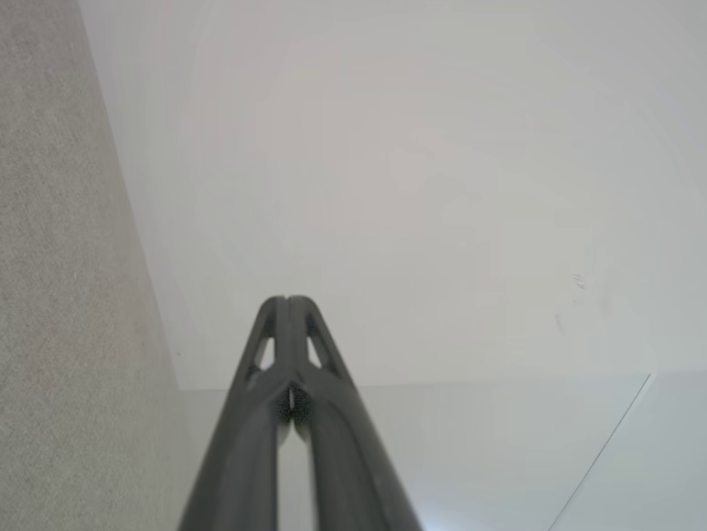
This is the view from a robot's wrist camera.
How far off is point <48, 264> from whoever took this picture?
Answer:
The camera is 0.242 metres from point <48, 264>.
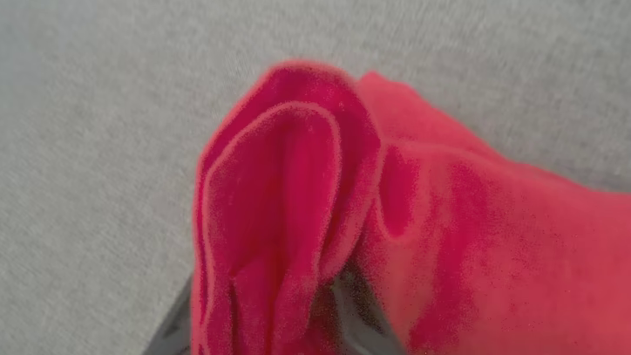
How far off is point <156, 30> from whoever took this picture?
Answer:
The camera is 0.192 metres from point <156, 30>.
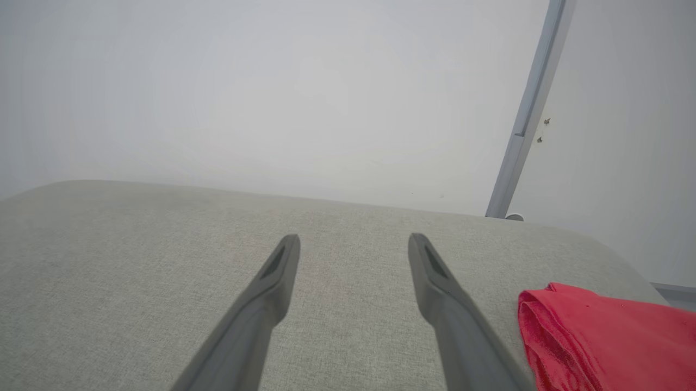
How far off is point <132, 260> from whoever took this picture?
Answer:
The camera is 0.305 metres from point <132, 260>.
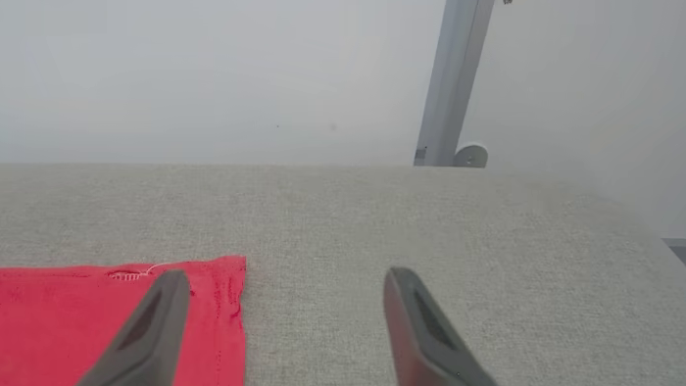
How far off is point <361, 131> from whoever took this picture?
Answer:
The camera is 0.612 metres from point <361, 131>.
